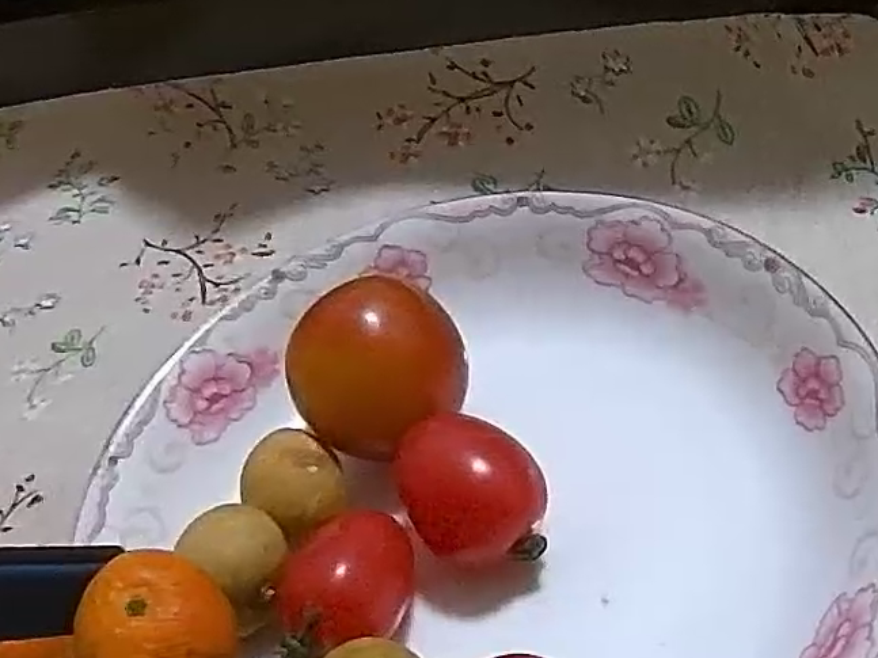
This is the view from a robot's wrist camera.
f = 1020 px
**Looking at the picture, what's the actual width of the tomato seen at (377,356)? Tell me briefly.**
It measures about 4.0 cm.

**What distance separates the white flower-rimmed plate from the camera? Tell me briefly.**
It's roughly 23.1 cm from the lens.

